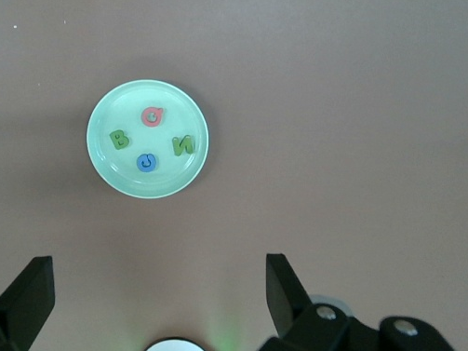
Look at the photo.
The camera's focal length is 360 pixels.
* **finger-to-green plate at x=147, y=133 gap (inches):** 17.6
